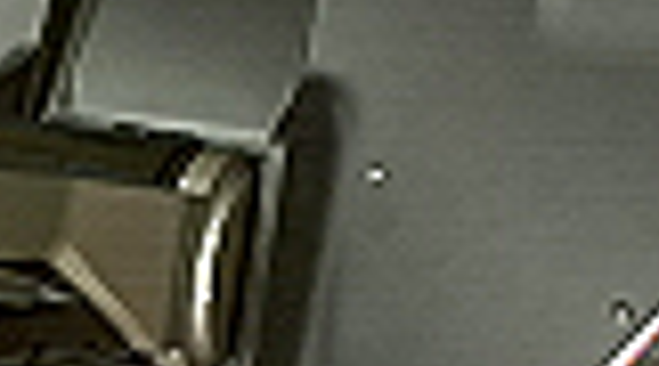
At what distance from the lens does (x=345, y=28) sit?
0.435m

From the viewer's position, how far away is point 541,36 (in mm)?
420

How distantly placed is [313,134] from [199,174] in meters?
0.081

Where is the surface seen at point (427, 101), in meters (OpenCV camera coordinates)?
(0.054, -0.047, 0.423)

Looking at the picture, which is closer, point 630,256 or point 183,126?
point 630,256

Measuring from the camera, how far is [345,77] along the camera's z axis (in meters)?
0.430

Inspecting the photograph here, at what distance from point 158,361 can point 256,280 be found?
0.231 feet

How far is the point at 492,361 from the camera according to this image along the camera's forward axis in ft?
1.305

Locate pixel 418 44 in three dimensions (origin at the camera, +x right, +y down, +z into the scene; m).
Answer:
(0.051, -0.080, 0.429)

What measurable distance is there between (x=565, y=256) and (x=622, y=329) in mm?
43

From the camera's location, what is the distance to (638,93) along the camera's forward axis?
0.409 metres

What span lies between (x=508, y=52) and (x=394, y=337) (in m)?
0.169

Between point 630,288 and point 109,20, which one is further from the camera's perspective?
point 109,20

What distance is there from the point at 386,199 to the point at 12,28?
11.28 inches

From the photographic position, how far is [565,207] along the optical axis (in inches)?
15.98

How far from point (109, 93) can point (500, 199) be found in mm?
265

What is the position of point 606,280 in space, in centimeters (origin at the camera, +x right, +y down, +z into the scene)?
(13.9, 4.9, 39.7)

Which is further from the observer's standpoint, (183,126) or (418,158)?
(183,126)

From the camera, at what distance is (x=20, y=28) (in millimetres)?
485

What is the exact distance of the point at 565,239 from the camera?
1.323 feet

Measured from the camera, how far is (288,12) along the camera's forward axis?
1.569 ft
